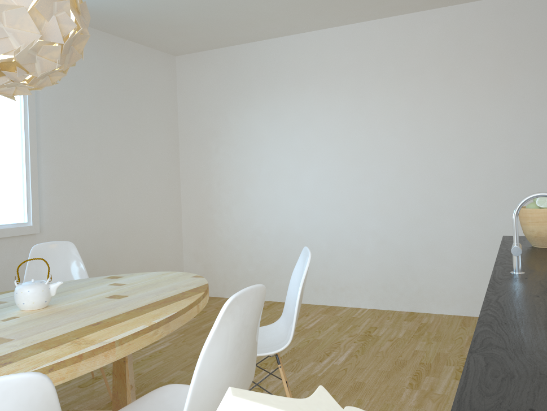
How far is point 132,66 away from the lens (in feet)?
16.3

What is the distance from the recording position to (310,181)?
16.3ft

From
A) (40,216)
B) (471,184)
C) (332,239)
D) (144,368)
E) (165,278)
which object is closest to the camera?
(165,278)

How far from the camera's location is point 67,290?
2.50 m

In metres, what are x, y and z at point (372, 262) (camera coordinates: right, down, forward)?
(0.93, 0.53, 4.73)

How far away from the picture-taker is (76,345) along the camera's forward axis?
1624mm

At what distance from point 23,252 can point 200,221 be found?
2.02m

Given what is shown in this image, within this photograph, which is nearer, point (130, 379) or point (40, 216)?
point (130, 379)

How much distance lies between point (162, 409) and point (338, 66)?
3.76m

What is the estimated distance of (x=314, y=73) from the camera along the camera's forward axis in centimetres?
487

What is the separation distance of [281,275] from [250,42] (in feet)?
8.00

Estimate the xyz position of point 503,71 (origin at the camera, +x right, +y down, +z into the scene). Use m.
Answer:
(1.93, -1.12, 4.12)

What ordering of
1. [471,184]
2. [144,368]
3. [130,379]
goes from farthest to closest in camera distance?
1. [471,184]
2. [144,368]
3. [130,379]

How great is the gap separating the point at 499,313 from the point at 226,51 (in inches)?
190

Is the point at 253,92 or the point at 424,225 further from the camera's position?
the point at 253,92

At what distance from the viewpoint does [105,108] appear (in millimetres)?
4650

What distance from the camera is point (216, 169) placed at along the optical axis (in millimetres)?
5442

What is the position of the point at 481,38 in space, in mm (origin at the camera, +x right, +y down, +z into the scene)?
(1777, -1424, 4178)

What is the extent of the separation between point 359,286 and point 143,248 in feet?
7.18

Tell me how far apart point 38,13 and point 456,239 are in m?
3.73

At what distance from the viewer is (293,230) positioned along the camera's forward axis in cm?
507

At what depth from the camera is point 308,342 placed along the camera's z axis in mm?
3848

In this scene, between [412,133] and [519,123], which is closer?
[519,123]
